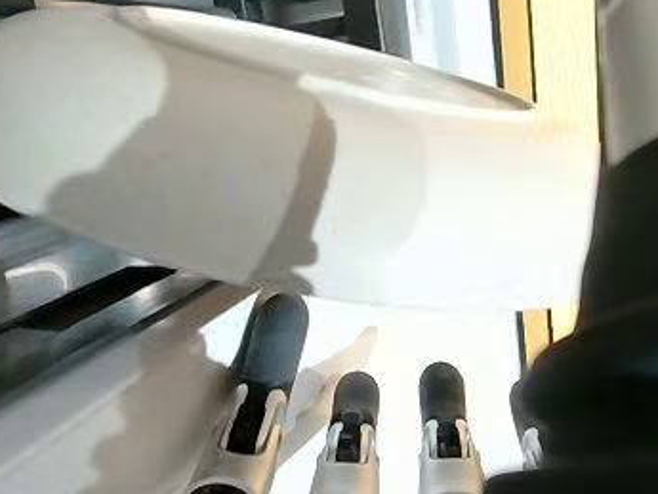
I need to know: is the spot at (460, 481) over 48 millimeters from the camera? Yes
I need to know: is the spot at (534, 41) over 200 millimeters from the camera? Yes
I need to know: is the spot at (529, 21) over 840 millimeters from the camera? No
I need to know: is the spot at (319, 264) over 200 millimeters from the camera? No
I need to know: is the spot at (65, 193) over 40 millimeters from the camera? Yes
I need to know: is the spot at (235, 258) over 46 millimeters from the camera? Yes
